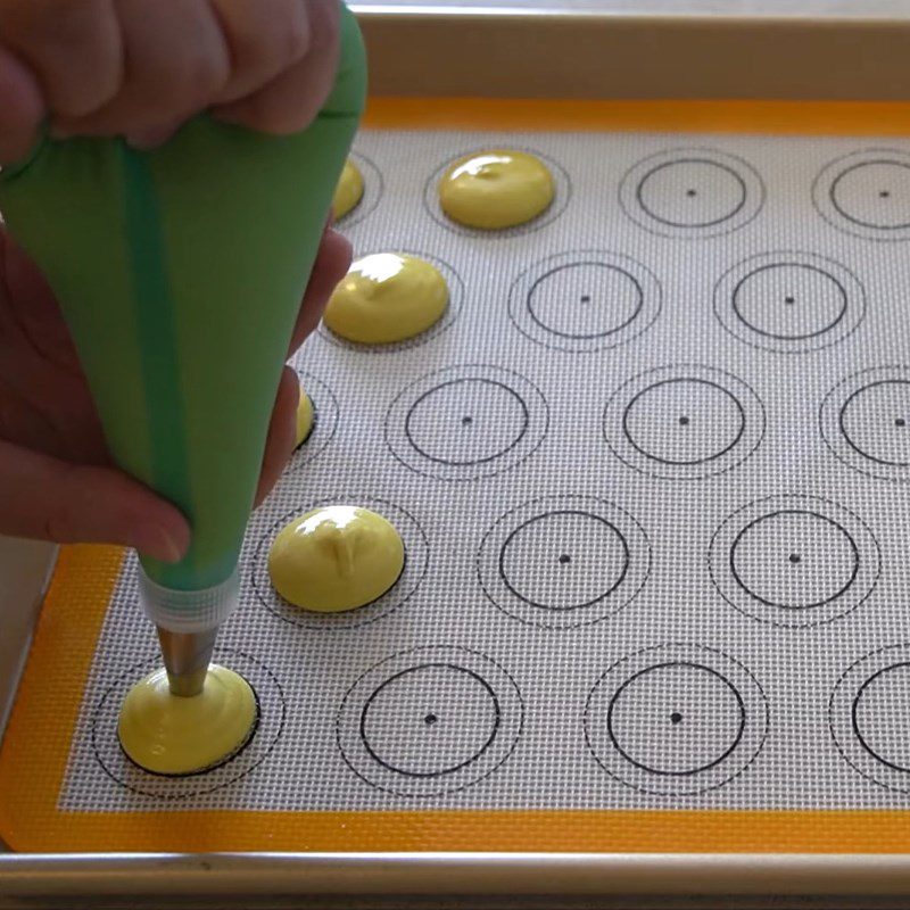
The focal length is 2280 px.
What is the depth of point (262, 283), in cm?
48.3
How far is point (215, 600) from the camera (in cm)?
54.4
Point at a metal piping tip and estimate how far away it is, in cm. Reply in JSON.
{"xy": [187, 660], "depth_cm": 57.7}
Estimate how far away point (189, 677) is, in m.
0.586
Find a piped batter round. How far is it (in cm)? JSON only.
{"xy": [187, 722], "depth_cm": 58.9}
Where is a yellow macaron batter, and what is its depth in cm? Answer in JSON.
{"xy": [336, 559], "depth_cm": 62.3}
